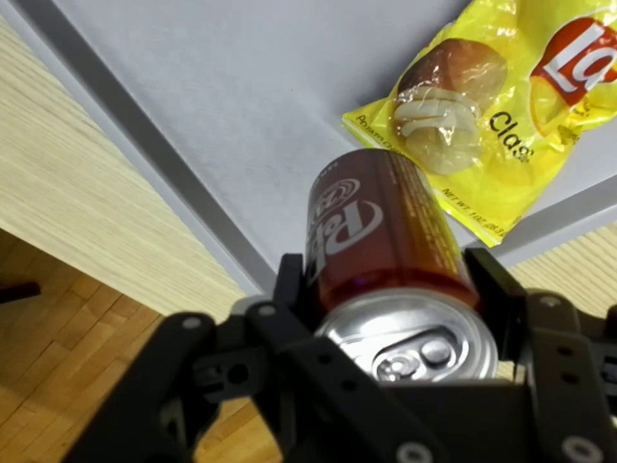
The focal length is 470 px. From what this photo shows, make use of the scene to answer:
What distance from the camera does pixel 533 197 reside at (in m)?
0.260

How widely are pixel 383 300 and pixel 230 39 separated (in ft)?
0.612

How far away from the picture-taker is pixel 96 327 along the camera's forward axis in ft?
4.333

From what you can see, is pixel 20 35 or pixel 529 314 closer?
pixel 529 314

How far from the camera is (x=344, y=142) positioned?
28.2 cm

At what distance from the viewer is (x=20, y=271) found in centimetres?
122.0

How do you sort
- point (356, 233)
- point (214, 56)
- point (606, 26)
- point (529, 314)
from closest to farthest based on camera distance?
point (529, 314) → point (356, 233) → point (606, 26) → point (214, 56)

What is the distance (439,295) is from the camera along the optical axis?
5.02 inches

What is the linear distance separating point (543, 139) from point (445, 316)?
0.135 m

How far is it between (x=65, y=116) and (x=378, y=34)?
0.189m

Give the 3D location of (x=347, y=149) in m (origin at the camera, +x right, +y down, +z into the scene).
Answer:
(0.023, -0.050, 0.284)

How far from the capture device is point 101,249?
1.076 feet

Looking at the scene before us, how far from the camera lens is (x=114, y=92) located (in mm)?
263

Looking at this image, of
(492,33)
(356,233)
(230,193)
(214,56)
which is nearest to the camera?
(356,233)

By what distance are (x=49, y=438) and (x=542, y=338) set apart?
1.900m

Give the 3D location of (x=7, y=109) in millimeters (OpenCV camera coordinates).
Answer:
(-180, -73, 276)

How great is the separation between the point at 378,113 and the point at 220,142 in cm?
9.9

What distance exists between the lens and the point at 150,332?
132.8 centimetres

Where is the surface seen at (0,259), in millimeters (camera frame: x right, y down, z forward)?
(-801, 73, 1201)

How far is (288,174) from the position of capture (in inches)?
11.56

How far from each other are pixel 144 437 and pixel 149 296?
0.286 metres

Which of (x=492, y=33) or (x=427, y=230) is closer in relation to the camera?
(x=427, y=230)

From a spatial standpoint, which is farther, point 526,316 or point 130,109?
point 130,109
